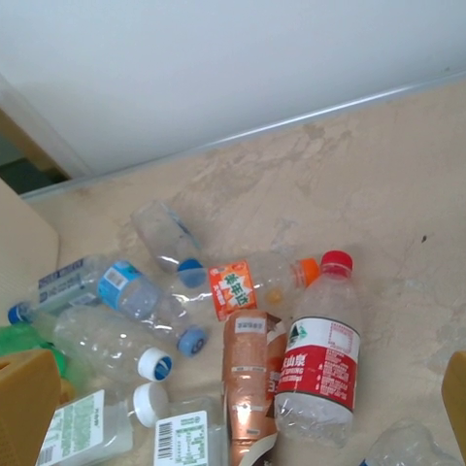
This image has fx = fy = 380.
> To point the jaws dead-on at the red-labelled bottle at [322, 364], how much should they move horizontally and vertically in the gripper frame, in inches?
right: 2.2 in / down: 6.1 in
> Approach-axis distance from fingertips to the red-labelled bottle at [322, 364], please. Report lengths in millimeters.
151 mm
